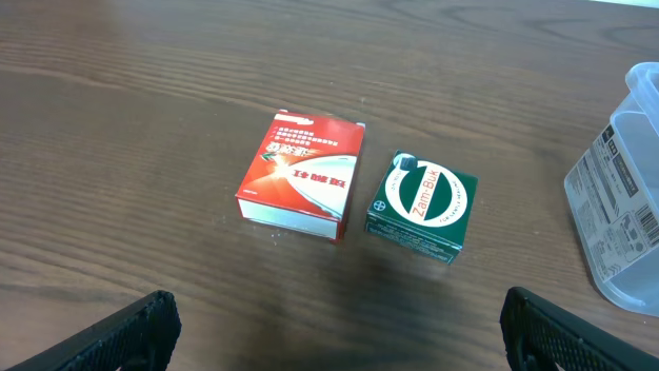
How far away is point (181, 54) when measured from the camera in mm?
364

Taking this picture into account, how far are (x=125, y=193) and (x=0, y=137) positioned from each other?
0.13 m

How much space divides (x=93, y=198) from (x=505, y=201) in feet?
1.02

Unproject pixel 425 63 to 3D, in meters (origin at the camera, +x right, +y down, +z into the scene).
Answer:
(0.106, -0.133, 0.372)

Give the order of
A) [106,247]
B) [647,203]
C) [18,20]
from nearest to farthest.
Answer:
[647,203] → [106,247] → [18,20]

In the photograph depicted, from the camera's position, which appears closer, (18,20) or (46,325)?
(46,325)

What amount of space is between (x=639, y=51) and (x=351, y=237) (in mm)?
447

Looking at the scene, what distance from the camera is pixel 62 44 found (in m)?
0.37

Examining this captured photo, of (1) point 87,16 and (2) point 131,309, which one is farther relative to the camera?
(1) point 87,16

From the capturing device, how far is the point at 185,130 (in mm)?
296

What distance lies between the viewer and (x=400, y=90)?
34.2 cm

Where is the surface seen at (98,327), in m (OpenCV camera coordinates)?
(-0.048, 0.029, 0.070)

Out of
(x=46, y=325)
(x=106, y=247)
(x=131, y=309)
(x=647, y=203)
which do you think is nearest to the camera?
(x=131, y=309)

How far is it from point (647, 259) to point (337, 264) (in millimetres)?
173

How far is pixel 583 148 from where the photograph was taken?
302 mm

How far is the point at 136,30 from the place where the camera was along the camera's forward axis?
391 mm

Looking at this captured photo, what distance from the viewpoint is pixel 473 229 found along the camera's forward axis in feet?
0.81

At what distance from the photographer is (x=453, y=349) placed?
0.20m

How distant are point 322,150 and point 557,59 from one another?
32.7 centimetres

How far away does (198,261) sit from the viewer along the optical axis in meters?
0.22

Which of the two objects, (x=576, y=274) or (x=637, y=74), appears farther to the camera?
(x=576, y=274)

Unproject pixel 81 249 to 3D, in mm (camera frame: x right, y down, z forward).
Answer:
(-164, 42, 225)

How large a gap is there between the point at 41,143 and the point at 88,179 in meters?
0.06
